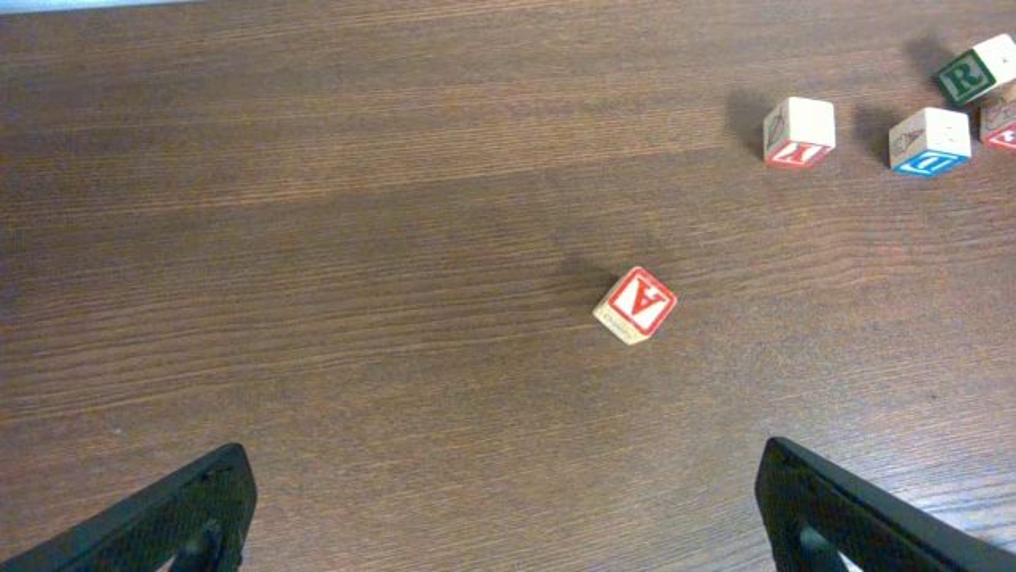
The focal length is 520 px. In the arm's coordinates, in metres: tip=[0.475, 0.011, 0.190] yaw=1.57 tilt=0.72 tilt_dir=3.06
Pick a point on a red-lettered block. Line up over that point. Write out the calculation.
Red-lettered block: pixel (637, 304)
Going straight down, the gripper lands at: (480, 441)
Offset right in the picture ≈ 0.082 m
Offset up in the picture ≈ 0.073 m
Picture right, in the arm's axes = (cos(yaw), sin(yaw)) = (cos(1.57), sin(1.57)) = (0.001, 1.000)
Picture up, in the arm's axes = (-sin(yaw), cos(yaw)) = (-1.000, 0.001)
Move = offset right × picture right + offset up × picture up = 0.082 × (0.001, 1.000) + 0.073 × (-1.000, 0.001) = (-0.073, 0.082) m
Goal = tip + move = (0.475, 0.011) + (-0.073, 0.082) = (0.402, 0.093) m
Length of the move = √((-0.073)² + 0.082²) = 0.110 m
Lined up already (within 0.02 m)? 0.110 ≥ 0.02, so no
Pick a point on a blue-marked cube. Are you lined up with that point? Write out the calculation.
Blue-marked cube: pixel (929, 140)
Going straight down, the gripper lands at: (480, 441)
Offset right in the picture ≈ 0.279 m
Offset up in the picture ≈ 0.186 m
Picture right, in the arm's axes = (cos(yaw), sin(yaw)) = (cos(1.57), sin(1.57)) = (0.001, 1.000)
Picture up, in the arm's axes = (-sin(yaw), cos(yaw)) = (-1.000, 0.001)
Move = offset right × picture right + offset up × picture up = 0.279 × (0.001, 1.000) + 0.186 × (-1.000, 0.001) = (-0.186, 0.279) m
Goal = tip + move = (0.475, 0.011) + (-0.186, 0.279) = (0.289, 0.290) m
Length of the move = √((-0.186)² + 0.279²) = 0.335 m
Lined up (within 0.02 m)? 0.335 ≥ 0.02, so no
